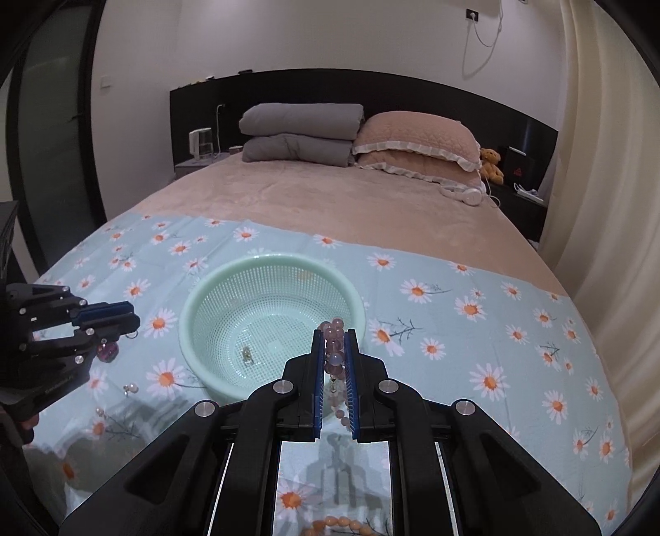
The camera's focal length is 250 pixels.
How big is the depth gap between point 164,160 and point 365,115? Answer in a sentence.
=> Measured from the camera, point 164,160 sits behind point 365,115 by 0.37 m.
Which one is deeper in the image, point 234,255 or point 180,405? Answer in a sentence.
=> Of point 180,405 and point 234,255, the more remote from the camera is point 234,255.
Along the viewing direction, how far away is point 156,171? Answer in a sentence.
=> The camera depth at point 156,171 is 1.66 m.
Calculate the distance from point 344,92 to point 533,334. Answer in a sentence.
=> The 3D distance between point 344,92 and point 533,334 comes to 1.58 m.
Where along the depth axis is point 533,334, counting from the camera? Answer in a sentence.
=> From where the picture was taken, point 533,334 is about 0.34 m away.
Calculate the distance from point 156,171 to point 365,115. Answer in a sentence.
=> Between point 156,171 and point 365,115, the distance is 1.73 m.
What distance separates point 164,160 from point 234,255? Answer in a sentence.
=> distance from point 164,160 to point 234,255 is roughly 2.00 m
